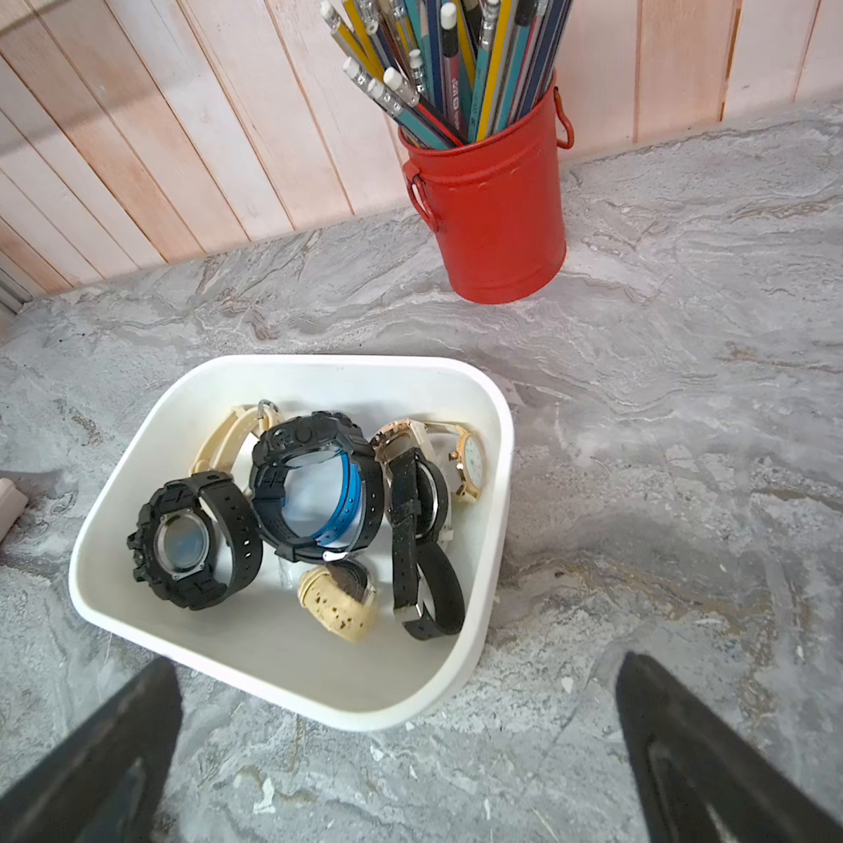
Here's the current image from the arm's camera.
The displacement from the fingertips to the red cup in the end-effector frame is five centimetres right, seven centimetres up and twenty-five centimetres forward.
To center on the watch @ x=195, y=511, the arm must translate left.
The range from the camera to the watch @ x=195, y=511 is twenty-nine centimetres.
